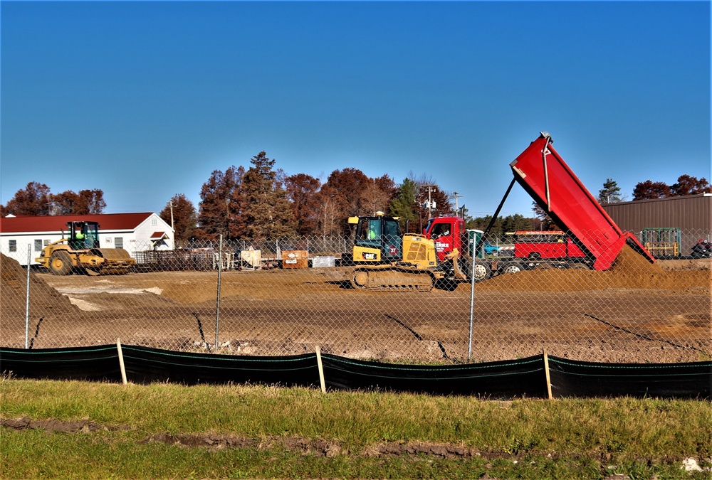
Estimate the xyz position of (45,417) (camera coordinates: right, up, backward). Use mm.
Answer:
(-3653, -2092, -6773)

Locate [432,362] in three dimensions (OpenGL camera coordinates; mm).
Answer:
(1176, -1881, -8852)

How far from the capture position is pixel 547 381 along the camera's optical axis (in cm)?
663

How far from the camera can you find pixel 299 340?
1070 cm

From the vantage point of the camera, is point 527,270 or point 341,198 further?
point 341,198

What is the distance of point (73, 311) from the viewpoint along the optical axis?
46.0 feet

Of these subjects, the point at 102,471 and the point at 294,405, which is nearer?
the point at 102,471

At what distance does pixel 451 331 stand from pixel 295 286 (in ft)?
35.7

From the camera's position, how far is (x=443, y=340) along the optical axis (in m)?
10.5

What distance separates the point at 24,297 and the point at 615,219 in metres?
46.9

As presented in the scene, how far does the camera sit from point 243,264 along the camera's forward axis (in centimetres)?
3725

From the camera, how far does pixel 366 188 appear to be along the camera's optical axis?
74688 mm

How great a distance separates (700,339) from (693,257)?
2097 centimetres

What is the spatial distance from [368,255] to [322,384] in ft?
43.0

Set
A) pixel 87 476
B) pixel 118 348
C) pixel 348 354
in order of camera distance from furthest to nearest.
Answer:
1. pixel 348 354
2. pixel 118 348
3. pixel 87 476

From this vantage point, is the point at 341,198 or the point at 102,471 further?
the point at 341,198

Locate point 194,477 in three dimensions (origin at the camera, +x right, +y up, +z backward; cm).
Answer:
(-144, -211, -511)

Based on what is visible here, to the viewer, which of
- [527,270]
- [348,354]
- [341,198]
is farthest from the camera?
[341,198]

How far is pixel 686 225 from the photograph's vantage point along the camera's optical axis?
4331 cm

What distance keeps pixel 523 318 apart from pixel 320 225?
5606 cm

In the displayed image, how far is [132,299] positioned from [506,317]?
1078cm

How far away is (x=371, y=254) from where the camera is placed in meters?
20.2

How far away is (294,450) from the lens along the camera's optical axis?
5.70 m
